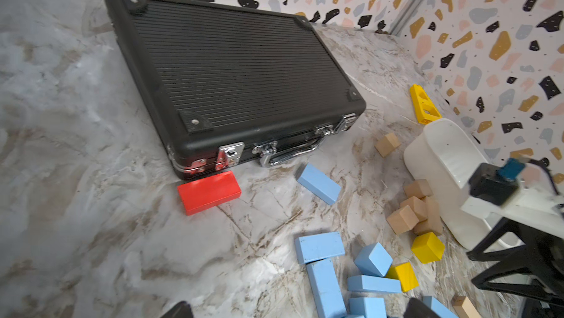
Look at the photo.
- Would you need to slide right to line up with the ribbed black case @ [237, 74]? Return a boolean.
- false
- How much reach is still needed along the approach axis to get level with the ribbed black case?
- 22.4cm
